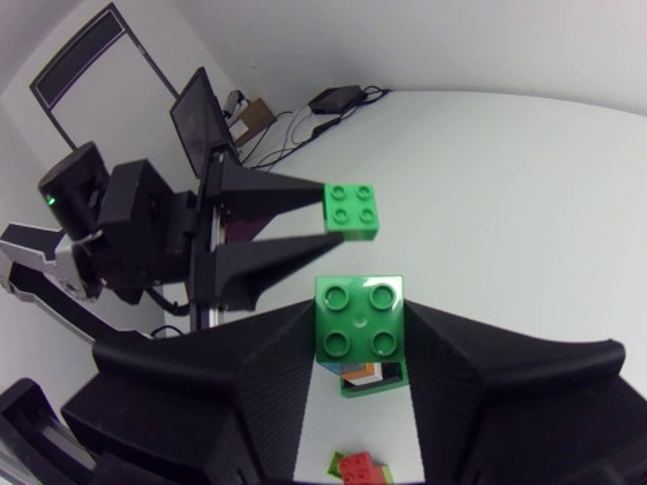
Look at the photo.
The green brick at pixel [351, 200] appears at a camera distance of 7.5 inches.
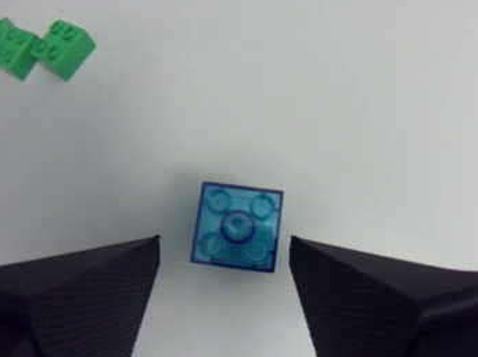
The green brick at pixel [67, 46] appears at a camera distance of 6.8 inches.
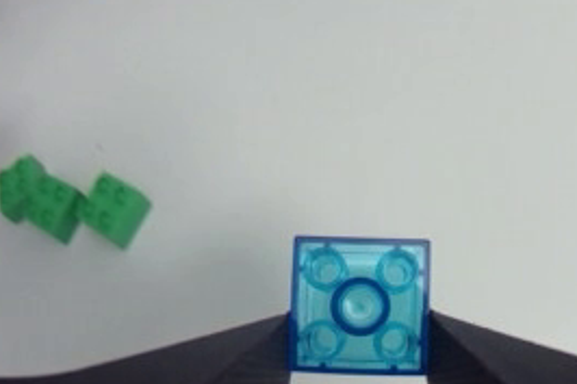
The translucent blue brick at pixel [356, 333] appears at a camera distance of 4.2 inches.
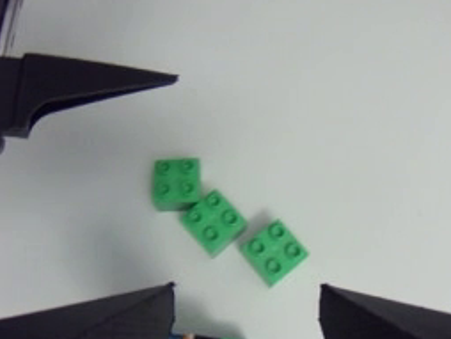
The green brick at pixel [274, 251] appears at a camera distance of 10.0 inches.
